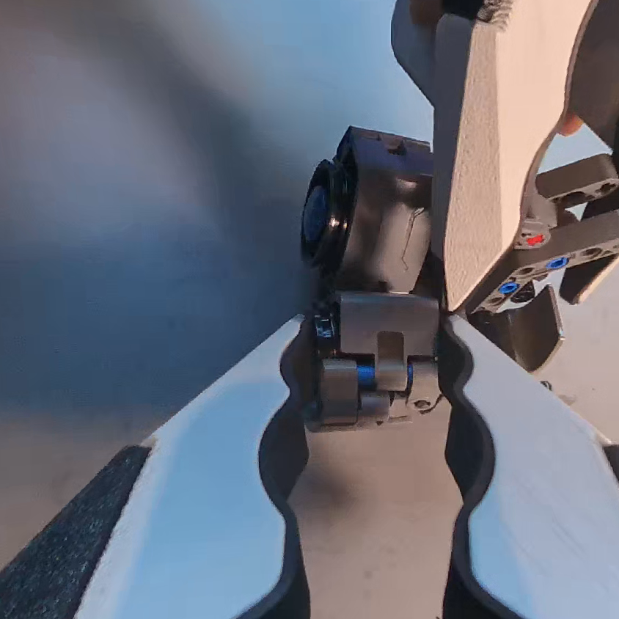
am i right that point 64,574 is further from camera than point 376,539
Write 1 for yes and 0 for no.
0
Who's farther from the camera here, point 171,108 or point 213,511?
point 171,108
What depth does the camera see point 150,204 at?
201mm
